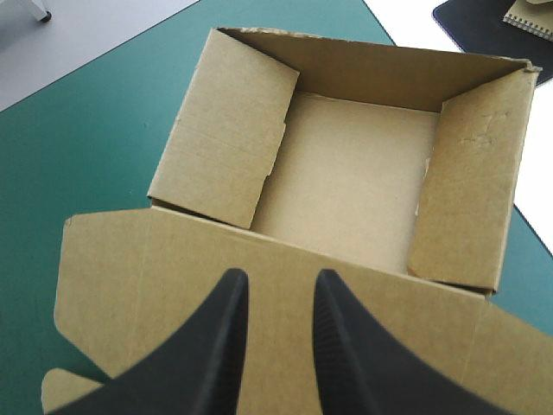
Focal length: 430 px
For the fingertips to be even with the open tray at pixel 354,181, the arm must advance 0.305 m.
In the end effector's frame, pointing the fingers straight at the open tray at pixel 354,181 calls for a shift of 0.078 m to the right and 0.074 m down.
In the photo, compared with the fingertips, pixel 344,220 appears higher.
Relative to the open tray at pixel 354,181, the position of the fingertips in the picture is lower.
